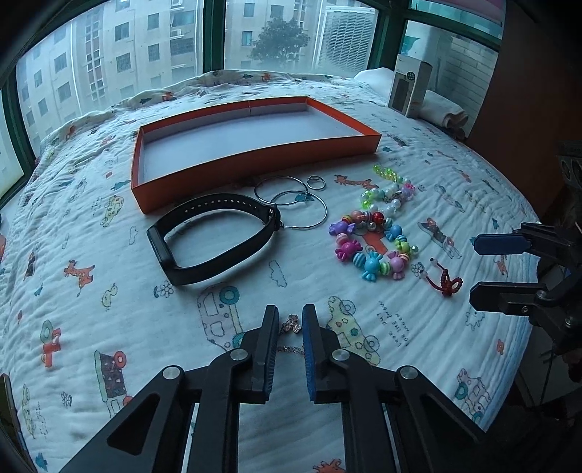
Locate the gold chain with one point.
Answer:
(292,324)

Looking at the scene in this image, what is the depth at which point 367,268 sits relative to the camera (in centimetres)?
15.0

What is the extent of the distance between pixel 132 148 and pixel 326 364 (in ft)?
1.222

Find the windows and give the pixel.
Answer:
(182, 49)

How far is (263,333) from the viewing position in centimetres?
9.4

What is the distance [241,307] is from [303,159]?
169 millimetres

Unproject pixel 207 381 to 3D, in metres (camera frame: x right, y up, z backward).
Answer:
(-0.028, -0.043, -0.062)

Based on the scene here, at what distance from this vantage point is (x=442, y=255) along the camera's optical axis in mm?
170

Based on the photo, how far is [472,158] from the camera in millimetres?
358

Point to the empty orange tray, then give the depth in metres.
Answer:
(254, 160), 0.197 metres

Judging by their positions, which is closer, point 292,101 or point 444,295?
point 444,295

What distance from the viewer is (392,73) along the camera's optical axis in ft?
1.780

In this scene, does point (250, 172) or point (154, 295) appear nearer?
point (154, 295)

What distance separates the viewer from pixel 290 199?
0.196 meters

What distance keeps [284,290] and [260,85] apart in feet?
1.869

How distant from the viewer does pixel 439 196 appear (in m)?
0.231

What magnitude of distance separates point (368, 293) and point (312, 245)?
5.4cm

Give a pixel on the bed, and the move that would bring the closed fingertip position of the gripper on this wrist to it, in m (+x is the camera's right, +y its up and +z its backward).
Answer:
[109,327], offset (-0.124, -0.016, 0.022)

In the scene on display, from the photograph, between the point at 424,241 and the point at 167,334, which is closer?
the point at 167,334

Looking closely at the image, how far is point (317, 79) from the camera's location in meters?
0.551

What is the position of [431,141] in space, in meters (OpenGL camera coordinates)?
(0.299, 0.238, -0.366)
